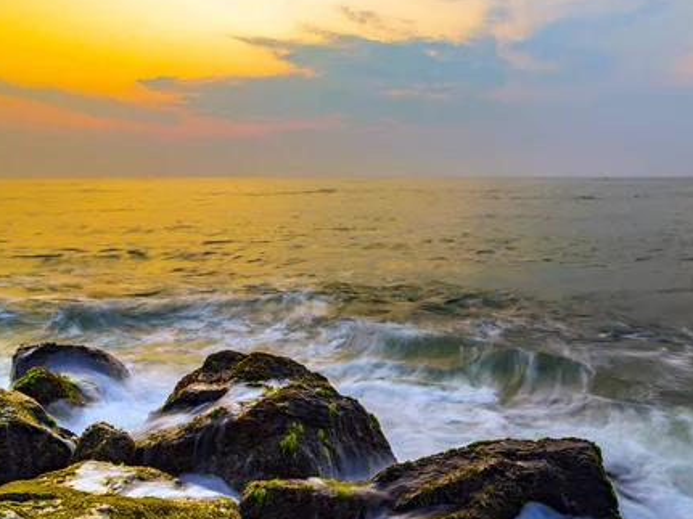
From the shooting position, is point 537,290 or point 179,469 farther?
point 537,290

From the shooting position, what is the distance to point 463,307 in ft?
54.3

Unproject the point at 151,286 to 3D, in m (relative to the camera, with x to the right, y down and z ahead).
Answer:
(-6.34, 0.89, 20.31)

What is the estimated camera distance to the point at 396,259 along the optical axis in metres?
24.9

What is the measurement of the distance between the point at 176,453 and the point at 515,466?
3148 mm

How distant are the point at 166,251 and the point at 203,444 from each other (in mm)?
23857

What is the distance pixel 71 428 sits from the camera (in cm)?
834

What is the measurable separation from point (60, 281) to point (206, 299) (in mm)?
6139

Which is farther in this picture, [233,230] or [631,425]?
[233,230]

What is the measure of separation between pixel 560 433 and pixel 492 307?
7.61 m

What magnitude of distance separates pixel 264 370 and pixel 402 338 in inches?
268

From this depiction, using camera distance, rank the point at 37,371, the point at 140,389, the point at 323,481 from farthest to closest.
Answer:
the point at 140,389 → the point at 37,371 → the point at 323,481

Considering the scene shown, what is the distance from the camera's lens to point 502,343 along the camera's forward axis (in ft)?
42.8

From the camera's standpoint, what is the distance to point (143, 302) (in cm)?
1793

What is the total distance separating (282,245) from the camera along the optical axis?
30296 millimetres

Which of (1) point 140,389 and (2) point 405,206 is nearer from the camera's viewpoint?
(1) point 140,389

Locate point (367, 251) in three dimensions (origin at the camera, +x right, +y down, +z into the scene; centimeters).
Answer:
(96, -36, 2737)

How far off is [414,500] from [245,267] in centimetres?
1975

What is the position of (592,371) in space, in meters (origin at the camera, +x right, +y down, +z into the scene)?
(4.70, 2.15, 11.33)

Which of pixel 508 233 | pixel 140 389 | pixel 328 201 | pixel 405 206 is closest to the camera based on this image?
pixel 140 389

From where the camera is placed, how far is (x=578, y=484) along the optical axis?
493 cm

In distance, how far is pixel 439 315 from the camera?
15659mm

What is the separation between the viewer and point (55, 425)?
6.90 metres
